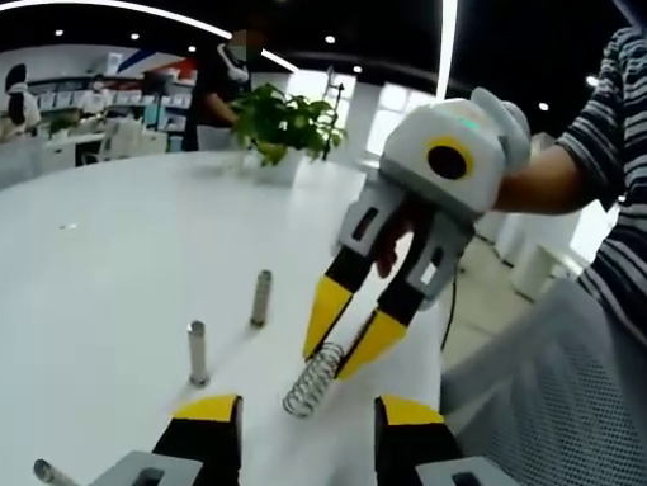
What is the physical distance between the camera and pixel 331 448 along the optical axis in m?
0.145

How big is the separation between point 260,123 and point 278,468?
2.768 ft

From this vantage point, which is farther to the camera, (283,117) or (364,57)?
(364,57)

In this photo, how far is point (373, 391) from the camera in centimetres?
20.3

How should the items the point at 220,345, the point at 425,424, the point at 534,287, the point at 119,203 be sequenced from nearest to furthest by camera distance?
1. the point at 425,424
2. the point at 220,345
3. the point at 119,203
4. the point at 534,287

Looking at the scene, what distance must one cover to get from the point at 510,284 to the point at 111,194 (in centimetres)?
420.0

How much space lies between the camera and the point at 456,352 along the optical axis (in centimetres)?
160.0

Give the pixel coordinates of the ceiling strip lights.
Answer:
(445,10)

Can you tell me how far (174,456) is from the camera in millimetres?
52

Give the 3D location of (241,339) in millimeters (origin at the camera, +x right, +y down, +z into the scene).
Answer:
(-74, 86, 223)

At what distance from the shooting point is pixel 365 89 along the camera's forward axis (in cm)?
428.1

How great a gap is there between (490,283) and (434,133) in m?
3.570

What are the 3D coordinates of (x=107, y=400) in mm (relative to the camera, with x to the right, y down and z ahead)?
(-155, 107, 120)

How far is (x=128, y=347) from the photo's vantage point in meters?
0.171

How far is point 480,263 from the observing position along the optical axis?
3630mm

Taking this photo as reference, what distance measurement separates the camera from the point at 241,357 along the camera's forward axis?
20.5 cm

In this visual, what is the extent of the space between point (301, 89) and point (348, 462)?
5452 millimetres

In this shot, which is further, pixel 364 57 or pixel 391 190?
pixel 364 57
